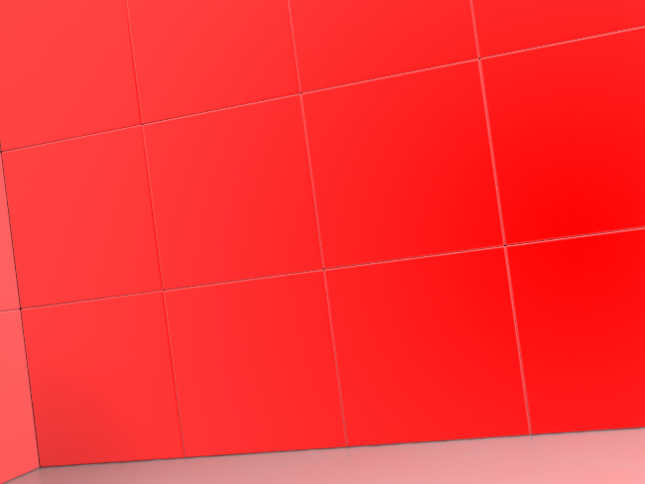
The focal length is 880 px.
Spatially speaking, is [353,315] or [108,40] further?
[108,40]

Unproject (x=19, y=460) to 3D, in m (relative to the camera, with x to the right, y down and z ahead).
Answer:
(-0.92, 0.66, 2.63)

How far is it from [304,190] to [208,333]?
0.51 meters

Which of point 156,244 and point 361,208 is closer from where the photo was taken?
point 361,208

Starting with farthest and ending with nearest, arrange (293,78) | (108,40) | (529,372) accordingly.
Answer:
(108,40)
(293,78)
(529,372)

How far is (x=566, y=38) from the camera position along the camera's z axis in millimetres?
2281

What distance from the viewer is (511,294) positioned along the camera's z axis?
2.33 m

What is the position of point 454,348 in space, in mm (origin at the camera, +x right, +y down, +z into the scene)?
(354, 286, 2365)

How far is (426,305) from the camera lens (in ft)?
7.82

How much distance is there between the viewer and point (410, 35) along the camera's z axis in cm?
239

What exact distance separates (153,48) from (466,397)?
1.35 metres

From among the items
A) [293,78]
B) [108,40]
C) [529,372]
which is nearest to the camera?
[529,372]

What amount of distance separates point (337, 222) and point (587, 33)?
814mm

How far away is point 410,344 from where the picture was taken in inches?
94.4

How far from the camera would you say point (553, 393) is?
2.30 meters

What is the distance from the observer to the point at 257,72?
8.25 ft

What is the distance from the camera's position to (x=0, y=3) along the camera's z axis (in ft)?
9.01

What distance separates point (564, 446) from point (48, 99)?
5.91 ft

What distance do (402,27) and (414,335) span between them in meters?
0.84

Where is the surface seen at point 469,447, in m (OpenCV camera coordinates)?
(0.38, 0.53, 2.26)

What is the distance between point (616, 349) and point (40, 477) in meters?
1.66

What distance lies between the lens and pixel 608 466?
191cm

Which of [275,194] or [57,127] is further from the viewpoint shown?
[57,127]
